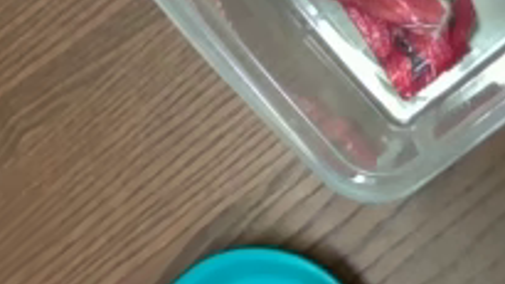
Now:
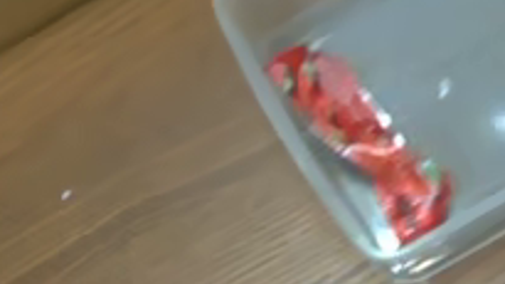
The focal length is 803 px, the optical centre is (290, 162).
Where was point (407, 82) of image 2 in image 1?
out of view
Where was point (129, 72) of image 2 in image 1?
out of view
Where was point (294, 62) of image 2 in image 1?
out of view
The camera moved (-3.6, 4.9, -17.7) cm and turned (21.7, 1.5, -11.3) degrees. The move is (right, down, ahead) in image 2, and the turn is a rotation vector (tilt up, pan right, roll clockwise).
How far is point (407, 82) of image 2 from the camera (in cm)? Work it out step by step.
Same point in image 1: out of view, so can't triangulate
Depth: about 50.6 cm
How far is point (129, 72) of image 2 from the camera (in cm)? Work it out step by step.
Same point in image 1: out of view, so can't triangulate
Depth: about 55.1 cm
